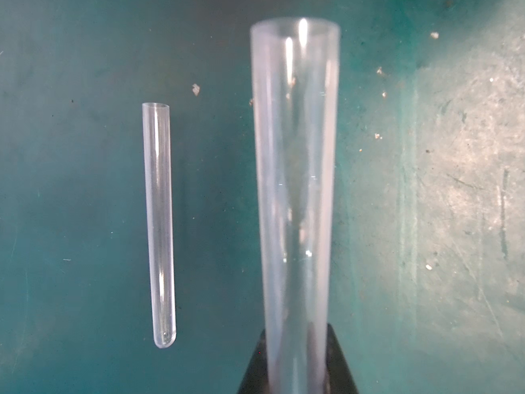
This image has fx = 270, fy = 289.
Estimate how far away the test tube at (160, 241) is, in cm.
17.3
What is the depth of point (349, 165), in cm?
15.4
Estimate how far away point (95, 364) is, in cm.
20.2
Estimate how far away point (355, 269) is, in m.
0.158
